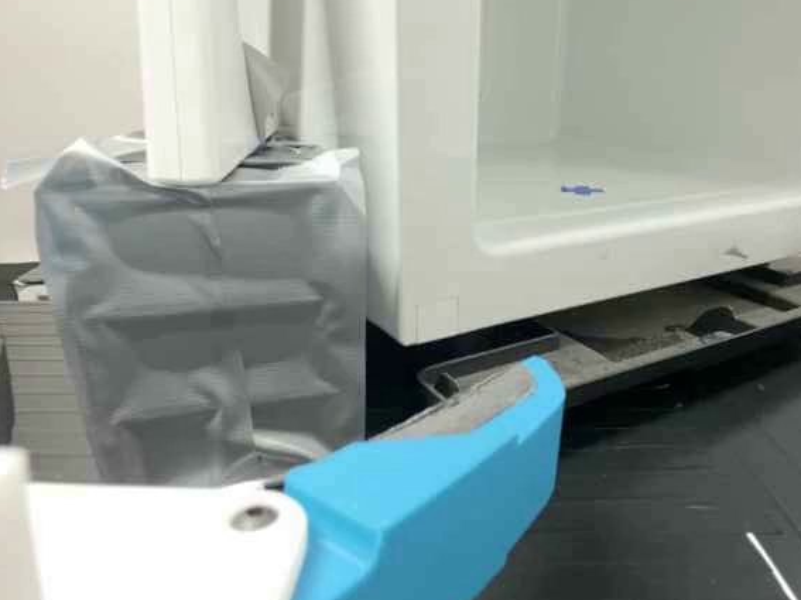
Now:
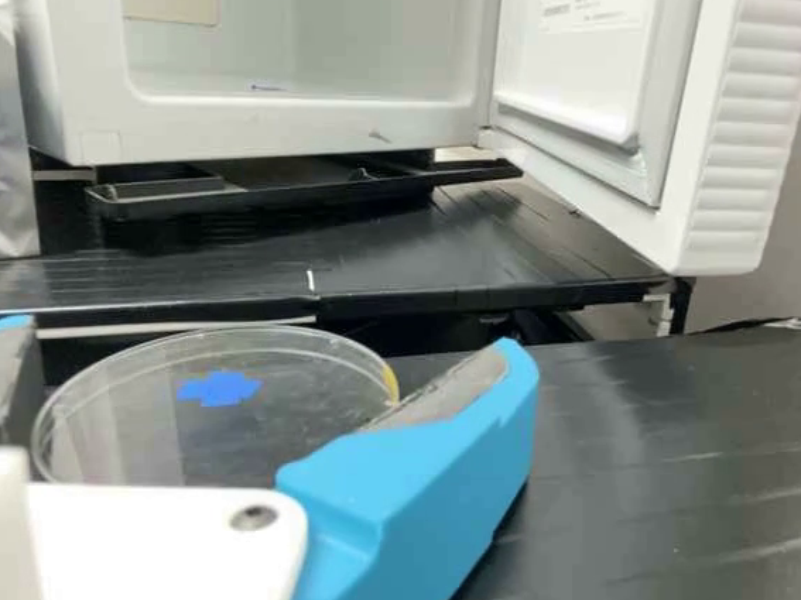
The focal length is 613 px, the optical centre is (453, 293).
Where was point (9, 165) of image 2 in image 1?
[340, 364]
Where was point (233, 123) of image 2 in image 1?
[579, 264]
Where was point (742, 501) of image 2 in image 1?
out of view
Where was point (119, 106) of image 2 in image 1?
[461, 265]
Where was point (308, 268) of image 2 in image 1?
[744, 527]
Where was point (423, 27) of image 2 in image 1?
[764, 90]
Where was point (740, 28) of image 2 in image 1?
out of view
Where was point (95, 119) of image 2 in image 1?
[434, 286]
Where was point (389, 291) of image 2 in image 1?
out of view
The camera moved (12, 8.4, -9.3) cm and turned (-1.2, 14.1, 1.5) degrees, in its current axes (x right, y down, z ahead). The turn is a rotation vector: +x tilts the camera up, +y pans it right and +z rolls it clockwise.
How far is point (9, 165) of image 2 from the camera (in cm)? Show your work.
Match in image 1: (340, 364)
Lens distortion: small
With the camera's turn undone = (340, 364) rotated by (1.2, -14.1, -1.5) degrees = (176, 361)
Parallax in y = 361 − 165 = 196 px
Pixels from centre = 361 − 293 = 68 px
Depth = (focal length × move down − pixels from centre × move ahead) ÷ parallax = (613 × 8.4 − 68 × (-9.3)) ÷ 196 = (5149.2 − (-632.4)) ÷ 196 = 5781.6 ÷ 196 = 29.5 cm
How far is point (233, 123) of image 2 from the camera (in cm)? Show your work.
Match in image 1: (579, 264)
Lens distortion: small
With the camera's turn undone = (579, 264) rotated by (1.2, -14.1, -1.5) degrees = (426, 250)
Parallax in x = 426 − 233 = 193 px
Pixels from centre = 426 − 453 = -27 px
Depth = (focal length × move right − pixels from centre × move ahead) ÷ parallax = (613 × 12 − (-27) × (-9.3)) ÷ 193 = (7356 − 251.1) ÷ 193 = 7104.9 ÷ 193 = 36.8 cm
